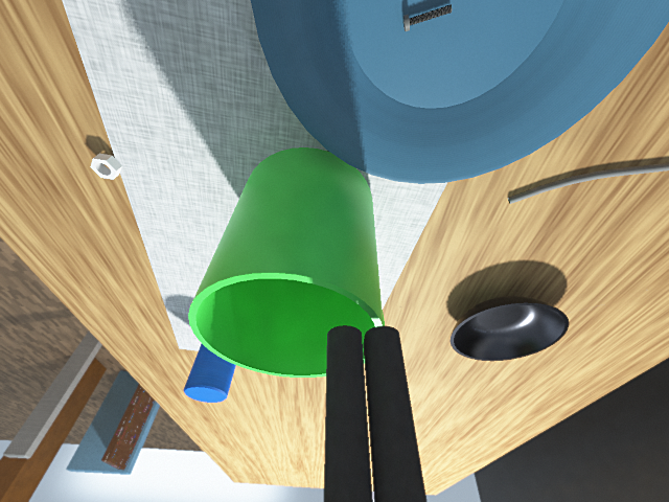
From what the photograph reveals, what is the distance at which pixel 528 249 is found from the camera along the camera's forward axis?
0.228 metres

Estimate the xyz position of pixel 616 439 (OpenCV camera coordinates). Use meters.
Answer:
(0.483, 0.324, 0.528)

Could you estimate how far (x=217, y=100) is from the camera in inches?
6.32

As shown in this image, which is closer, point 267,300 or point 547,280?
point 267,300

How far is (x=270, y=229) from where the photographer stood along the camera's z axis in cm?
12.5

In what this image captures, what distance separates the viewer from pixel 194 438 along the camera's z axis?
619mm

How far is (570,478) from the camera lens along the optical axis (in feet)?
2.032

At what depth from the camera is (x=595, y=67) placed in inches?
5.15

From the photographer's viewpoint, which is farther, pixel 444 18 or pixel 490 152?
pixel 490 152

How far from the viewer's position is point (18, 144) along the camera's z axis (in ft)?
0.609

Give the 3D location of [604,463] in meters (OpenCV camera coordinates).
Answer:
(0.480, 0.378, 0.546)

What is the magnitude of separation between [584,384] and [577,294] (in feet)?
0.660

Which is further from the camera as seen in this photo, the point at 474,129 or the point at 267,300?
the point at 267,300

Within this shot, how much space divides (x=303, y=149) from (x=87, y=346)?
188.3 cm

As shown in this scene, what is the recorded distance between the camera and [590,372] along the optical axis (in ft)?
1.173

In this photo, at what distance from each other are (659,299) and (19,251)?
0.535 m

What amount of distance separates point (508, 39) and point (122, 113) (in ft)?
0.638
